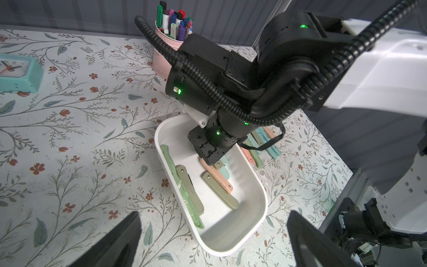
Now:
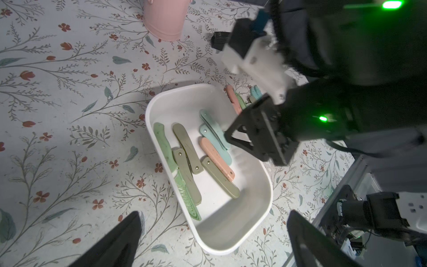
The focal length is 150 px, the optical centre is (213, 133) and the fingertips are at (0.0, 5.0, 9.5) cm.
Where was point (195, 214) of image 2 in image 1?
[199, 223]
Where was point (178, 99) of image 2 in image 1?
[180, 124]
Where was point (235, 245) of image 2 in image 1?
[235, 246]
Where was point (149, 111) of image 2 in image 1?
[157, 134]
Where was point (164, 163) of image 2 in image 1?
[171, 177]
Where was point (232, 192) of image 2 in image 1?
[231, 203]
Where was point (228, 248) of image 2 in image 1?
[228, 250]
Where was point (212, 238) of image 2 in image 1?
[214, 246]
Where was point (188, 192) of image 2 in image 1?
[192, 203]
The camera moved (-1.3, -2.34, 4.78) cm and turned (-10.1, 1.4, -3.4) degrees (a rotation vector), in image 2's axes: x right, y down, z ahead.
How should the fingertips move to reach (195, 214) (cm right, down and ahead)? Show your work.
Match in image 1: (199, 223)
Lens distortion: small
With the camera's turn undone = (199, 223) rotated by (10.1, -1.4, 3.4) degrees = (192, 189)
Parallax in y = 189 − 214 = -25 px
Pixels from centre = 189 − 133 = 56 px
Depth = (focal length × move down − pixels from centre × move ahead) / parallax = (150 × (-2.34) − 56 × 4.78) / (-25) = (-351 − 267.68) / (-25) = -618.68 / (-25) = 24.7 cm
Right of the camera ≈ -2.9 cm
Down from the camera ≈ 12.5 cm
Offset = (right, down, depth) − fingertips = (-2.9, 12.5, 24.7) − (0.0, 5.0, 9.5) = (-2.9, 7.5, 15.2) cm
Is that point where the fingertips would close? no
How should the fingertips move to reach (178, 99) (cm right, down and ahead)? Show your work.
Match in image 1: (180, 124)
Lens distortion: small
With the camera's turn undone = (180, 124) rotated by (10.1, -1.4, 3.4) degrees = (177, 95)
Parallax in y = 95 − 99 = -4 px, too small to triangulate
Depth ≈ 27.7 cm
Right of the camera ≈ -6.5 cm
Down from the camera ≈ -5.8 cm
Offset = (right, down, depth) − fingertips = (-6.5, -5.8, 27.7) − (0.0, 5.0, 9.5) = (-6.5, -10.8, 18.2) cm
Is that point where the fingertips would close? no
